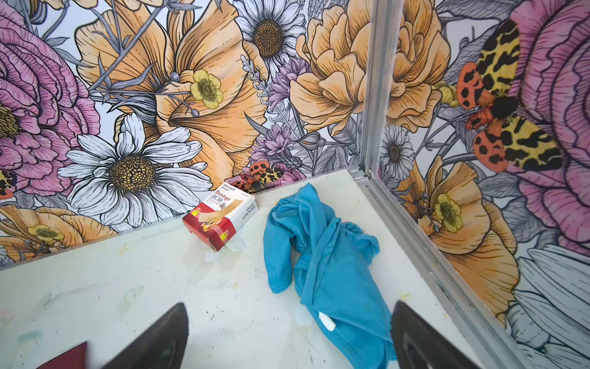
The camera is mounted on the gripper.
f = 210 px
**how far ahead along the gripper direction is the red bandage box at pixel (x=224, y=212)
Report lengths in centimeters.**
33.1cm forward.

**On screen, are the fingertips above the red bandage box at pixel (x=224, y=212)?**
No.

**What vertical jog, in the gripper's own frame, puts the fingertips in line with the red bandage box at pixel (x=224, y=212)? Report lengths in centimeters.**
It's 14.9cm down in the gripper's frame.

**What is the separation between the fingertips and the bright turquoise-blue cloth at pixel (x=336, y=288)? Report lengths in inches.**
Distance is 8.9in.

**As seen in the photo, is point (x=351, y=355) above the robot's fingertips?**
No.

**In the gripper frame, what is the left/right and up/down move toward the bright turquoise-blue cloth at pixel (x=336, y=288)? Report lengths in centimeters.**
The gripper should go 7.1cm right and 15.7cm down.

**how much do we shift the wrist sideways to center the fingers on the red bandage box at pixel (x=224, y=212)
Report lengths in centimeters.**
About 13.9cm left, I think.

